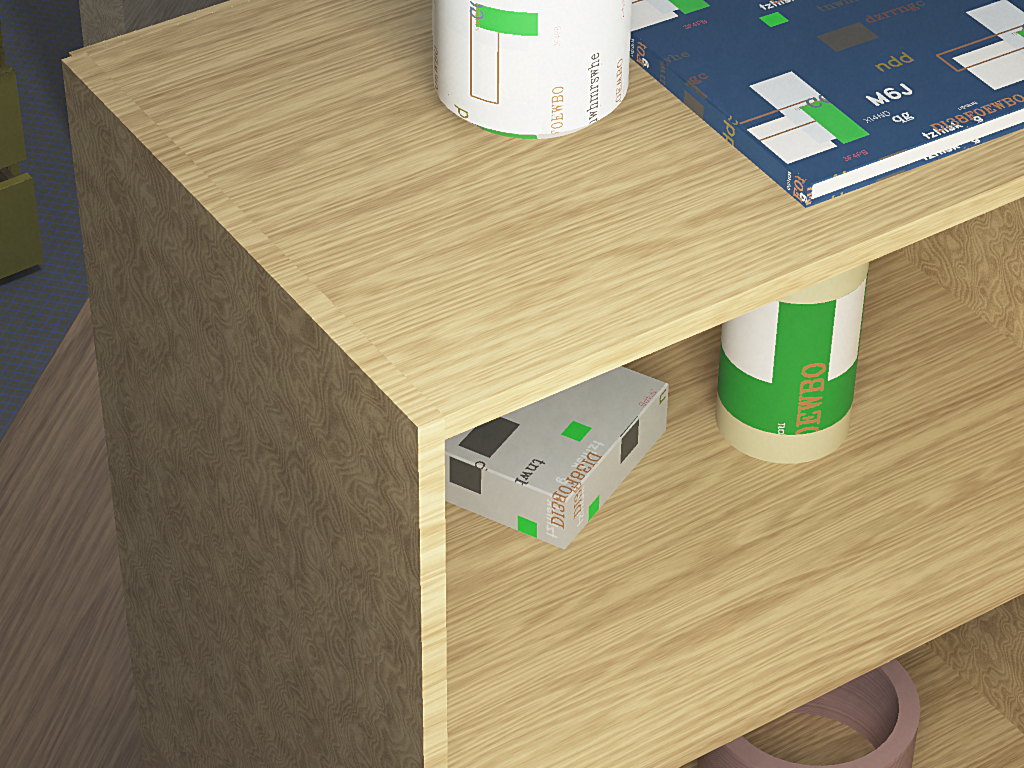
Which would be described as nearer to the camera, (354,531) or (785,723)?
(354,531)

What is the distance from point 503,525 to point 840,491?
13.3cm

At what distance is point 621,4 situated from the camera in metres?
0.856

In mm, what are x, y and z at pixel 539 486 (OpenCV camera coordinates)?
(10, 38, 1002)

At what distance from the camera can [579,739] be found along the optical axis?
93.8 cm

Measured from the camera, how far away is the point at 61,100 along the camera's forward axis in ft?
10.473

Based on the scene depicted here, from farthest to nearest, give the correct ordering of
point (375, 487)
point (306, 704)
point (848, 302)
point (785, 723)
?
point (785, 723) > point (848, 302) > point (306, 704) > point (375, 487)

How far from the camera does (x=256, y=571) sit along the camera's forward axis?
3.035 ft

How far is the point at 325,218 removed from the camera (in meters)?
0.842

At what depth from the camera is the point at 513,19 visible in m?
0.841

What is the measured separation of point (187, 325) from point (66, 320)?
200.4 centimetres

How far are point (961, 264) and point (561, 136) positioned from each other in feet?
0.994

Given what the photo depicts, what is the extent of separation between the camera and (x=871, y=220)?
84.3cm

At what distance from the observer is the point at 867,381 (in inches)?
43.01

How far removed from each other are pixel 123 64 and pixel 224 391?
0.390 feet

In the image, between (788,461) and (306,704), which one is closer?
(306,704)

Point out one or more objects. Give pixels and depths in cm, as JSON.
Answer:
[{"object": "box", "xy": [557, 454], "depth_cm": 101.7}]

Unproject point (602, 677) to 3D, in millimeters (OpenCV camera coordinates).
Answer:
(33, 106, 962)
